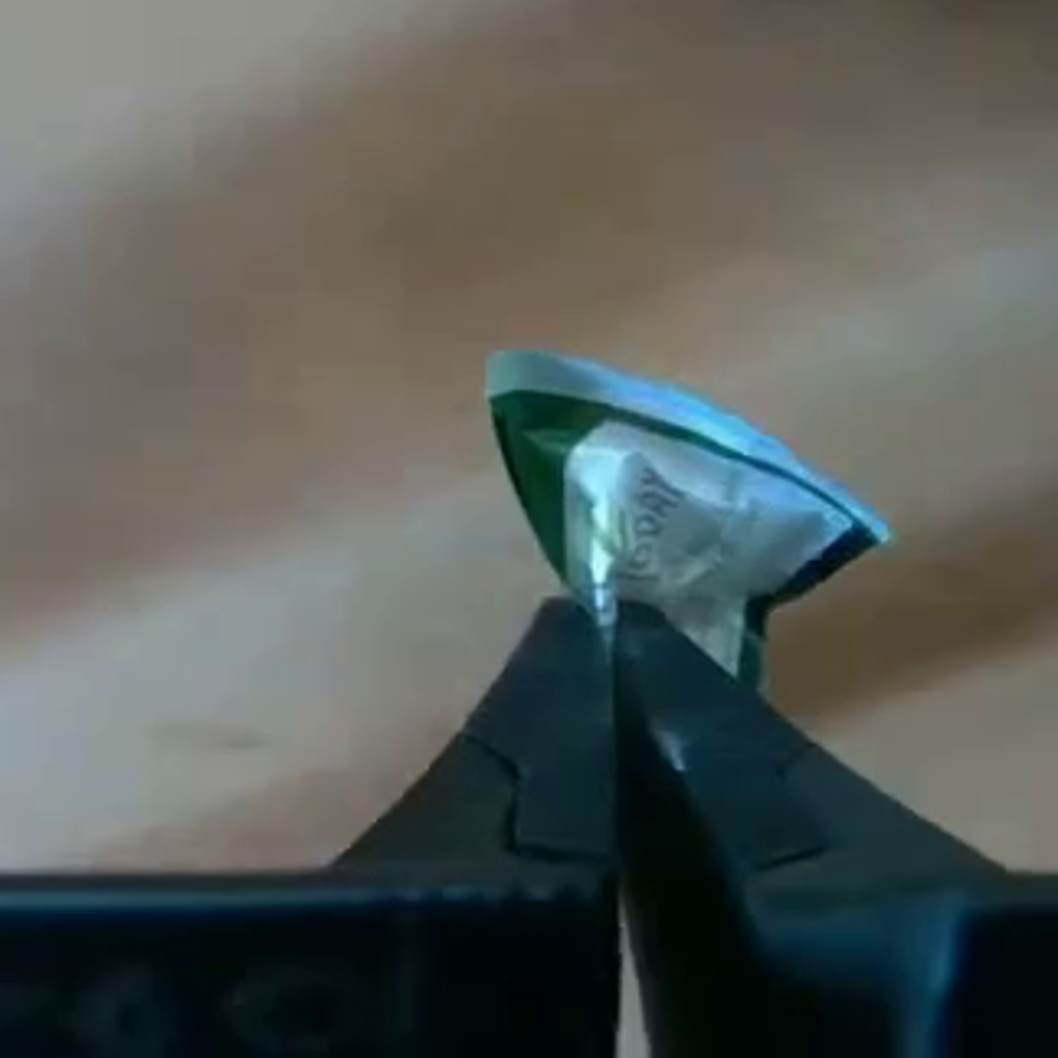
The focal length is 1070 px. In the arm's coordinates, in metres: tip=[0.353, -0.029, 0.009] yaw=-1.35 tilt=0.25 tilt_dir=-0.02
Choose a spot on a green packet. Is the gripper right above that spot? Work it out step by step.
Green packet: at (686, 519)
Spot straight below the gripper: (600, 636)
Error right in the image ≈ 0.007 m
Error up in the image ≈ 0.015 m
Image right, in the arm's axes = (cos(yaw), sin(yaw)) = (cos(-1.35), sin(-1.35)) = (0.219, -0.976)
Image up, in the arm's axes = (-sin(yaw), cos(yaw)) = (0.976, 0.219)
Move = error right × image right + error up × image up = 0.007 × (0.219, -0.976) + 0.015 × (0.976, 0.219) = (0.016, -0.004) m
Target = tip + move = (0.353, -0.029) + (0.016, -0.004) = (0.369, -0.033) m
Length of the move = √(0.016² + (-0.004)²) = 0.016 m
Lined up (within 0.02 m)? 0.016 < 0.02, so yes
